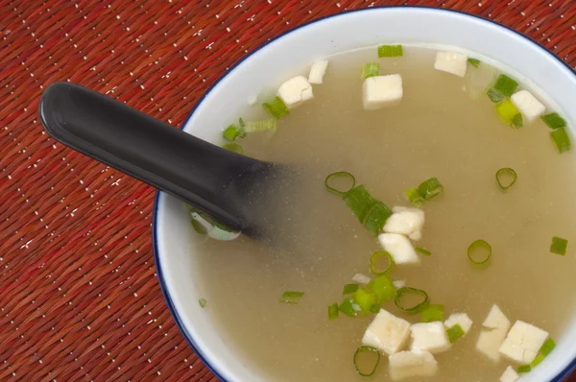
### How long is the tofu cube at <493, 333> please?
1.5 cm.

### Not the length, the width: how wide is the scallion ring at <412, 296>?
0.7 cm.

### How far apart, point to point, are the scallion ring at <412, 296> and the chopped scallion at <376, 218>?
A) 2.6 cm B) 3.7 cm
A) 2.6 cm

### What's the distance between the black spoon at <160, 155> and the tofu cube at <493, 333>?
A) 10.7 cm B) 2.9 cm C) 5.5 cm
A) 10.7 cm

